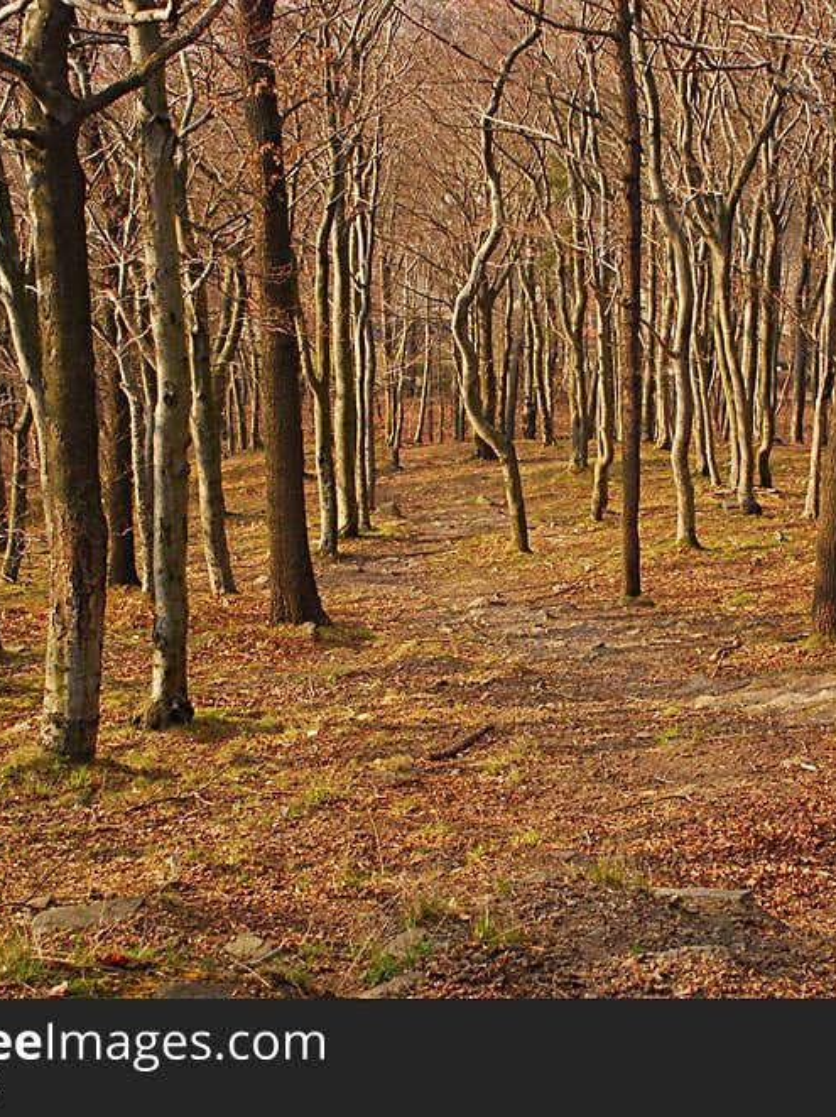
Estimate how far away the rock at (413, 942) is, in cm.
549.2
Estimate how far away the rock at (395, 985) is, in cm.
500.4
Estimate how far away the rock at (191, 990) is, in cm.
465.6
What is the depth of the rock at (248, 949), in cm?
547.7
